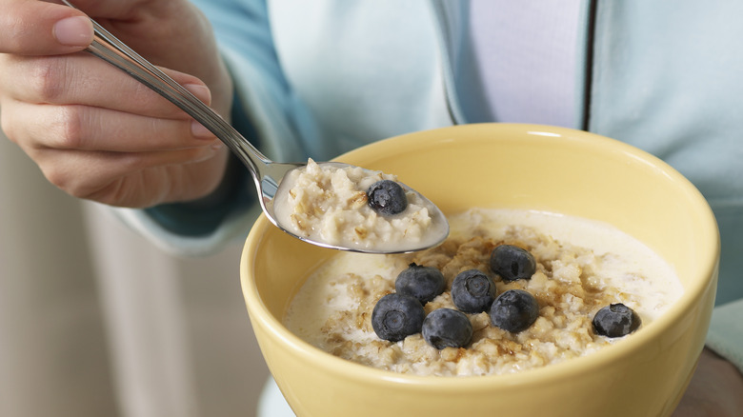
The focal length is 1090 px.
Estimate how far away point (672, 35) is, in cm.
45.2
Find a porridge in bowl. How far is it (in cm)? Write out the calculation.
Pixel: (485, 298)
Edge pixels: (285, 321), (673, 275)
Size in the image = √((673 - 285)² + (321 - 275)²) = 391 px
True size ≈ 13.9 cm
Depth = focal length · true size / size in the image = 1090 · 13.9 / 391 = 38.7 cm
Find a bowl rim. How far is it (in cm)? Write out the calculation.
Pixel: (507, 378)
Edge pixels: (259, 325), (716, 245)
Size in the image = √((716 - 259)² + (325 - 245)²) = 464 px
True size ≈ 13.7 cm
Depth = focal length · true size / size in the image = 1090 · 13.7 / 464 = 32.2 cm
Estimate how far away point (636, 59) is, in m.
0.46
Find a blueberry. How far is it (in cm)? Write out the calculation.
Pixel: (447, 328)
Edge pixels: (423, 327), (471, 331)
Size in the image = √((471 - 423)² + (331 - 327)²) = 48 px
True size ≈ 1.6 cm
Depth = focal length · true size / size in the image = 1090 · 1.6 / 48 = 36.3 cm
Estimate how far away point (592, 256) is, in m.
0.41
